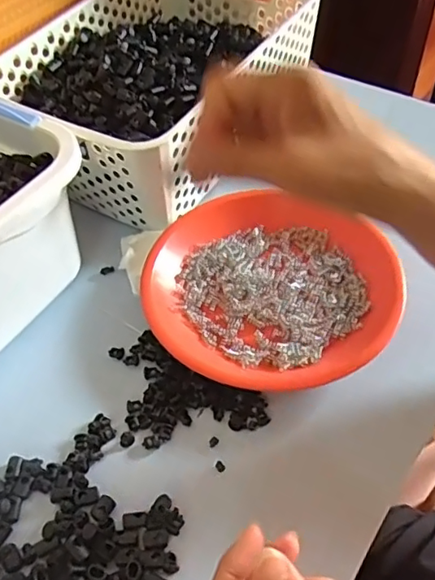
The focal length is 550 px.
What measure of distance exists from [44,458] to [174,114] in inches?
11.68

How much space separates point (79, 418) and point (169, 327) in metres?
0.091

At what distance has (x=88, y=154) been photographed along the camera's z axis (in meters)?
0.443

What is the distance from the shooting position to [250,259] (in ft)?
1.527

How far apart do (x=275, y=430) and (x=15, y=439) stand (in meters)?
0.178

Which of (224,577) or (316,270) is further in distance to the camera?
(316,270)

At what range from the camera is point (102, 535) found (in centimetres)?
32.4

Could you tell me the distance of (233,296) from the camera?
44.3cm

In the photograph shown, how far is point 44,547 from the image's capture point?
0.324m

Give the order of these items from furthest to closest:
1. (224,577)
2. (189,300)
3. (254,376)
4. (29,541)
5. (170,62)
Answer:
(170,62) > (189,300) > (254,376) > (29,541) > (224,577)

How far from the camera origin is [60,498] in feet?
1.130

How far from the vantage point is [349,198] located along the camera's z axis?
0.289 metres

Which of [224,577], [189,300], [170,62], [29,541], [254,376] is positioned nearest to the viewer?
[224,577]

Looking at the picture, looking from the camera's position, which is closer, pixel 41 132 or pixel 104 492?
pixel 104 492

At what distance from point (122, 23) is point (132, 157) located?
0.821 feet

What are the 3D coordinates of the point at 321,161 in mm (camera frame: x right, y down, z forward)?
(51, -63, 273)

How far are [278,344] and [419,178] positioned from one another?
0.172m

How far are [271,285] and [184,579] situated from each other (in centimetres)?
22.4

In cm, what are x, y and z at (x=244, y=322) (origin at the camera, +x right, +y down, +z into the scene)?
(2.1, 2.5, 42.8)

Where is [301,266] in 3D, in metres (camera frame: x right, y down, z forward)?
(0.069, -0.019, 0.458)

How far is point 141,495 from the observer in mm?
348

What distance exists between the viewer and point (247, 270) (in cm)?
45.5

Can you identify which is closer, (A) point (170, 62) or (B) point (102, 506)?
(B) point (102, 506)
